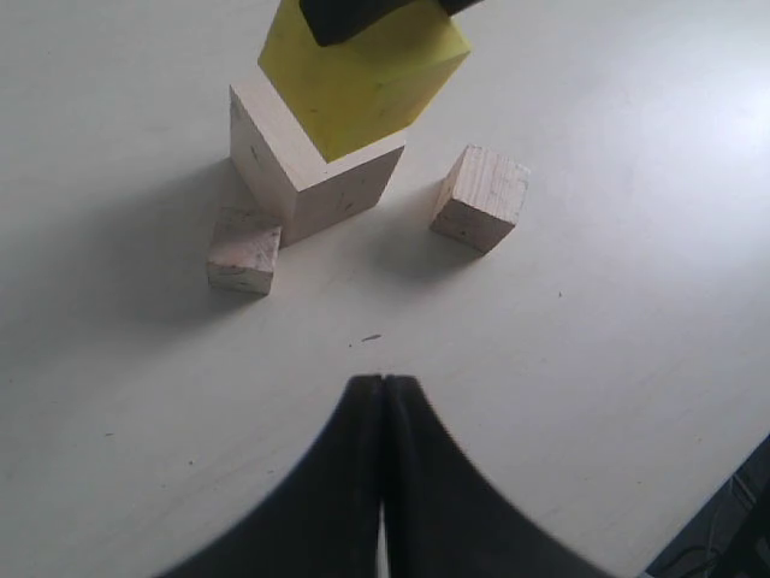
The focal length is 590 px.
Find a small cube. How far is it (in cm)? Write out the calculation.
Location: (483, 193)
Opposite edges: (463, 241), (500, 156)
Apparent size = √((500 - 463)² + (241 - 156)²) = 93 px
True size ≈ 6.5 cm
Distance = focal length · true size / apparent size = 590 · 6.5 / 93 = 41.2 cm
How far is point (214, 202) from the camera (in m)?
0.407
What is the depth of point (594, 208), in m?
0.481
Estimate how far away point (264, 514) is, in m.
0.070
